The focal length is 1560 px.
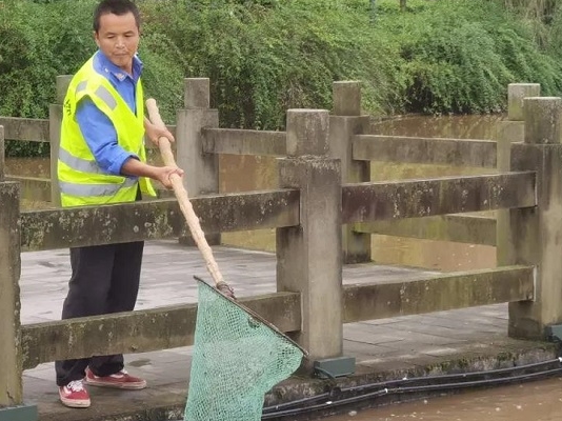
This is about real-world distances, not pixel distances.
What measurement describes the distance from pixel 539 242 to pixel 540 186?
0.30 m

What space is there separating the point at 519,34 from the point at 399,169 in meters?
16.7

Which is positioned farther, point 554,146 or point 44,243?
point 554,146

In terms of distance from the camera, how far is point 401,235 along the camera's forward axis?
10508mm

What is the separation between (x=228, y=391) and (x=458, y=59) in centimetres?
3196

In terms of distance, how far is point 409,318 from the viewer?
30.8ft

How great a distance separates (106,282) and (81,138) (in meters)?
0.68

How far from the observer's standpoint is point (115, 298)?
732cm

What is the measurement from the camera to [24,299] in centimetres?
980

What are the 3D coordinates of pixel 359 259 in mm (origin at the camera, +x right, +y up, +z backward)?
(571, -357, -11397)

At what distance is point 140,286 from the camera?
10189 millimetres

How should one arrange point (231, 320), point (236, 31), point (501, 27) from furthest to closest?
point (501, 27), point (236, 31), point (231, 320)

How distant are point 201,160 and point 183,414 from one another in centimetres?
505

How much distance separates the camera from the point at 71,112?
7.05m

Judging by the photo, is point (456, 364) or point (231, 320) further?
point (456, 364)

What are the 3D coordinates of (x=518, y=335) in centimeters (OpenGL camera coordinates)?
(132, -69, -870)

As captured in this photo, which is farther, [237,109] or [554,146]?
[237,109]

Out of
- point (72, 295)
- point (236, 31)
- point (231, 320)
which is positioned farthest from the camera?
point (236, 31)

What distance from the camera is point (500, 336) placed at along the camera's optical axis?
8.80 meters

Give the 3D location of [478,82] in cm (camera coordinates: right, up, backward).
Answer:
(467, 303, -3722)

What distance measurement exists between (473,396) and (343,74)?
24483mm

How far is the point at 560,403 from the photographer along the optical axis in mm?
7964

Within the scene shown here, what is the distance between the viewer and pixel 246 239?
15.2 m
